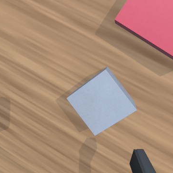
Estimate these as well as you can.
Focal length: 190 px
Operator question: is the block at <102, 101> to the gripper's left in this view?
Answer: nope
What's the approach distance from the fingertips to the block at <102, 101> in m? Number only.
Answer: 0.037
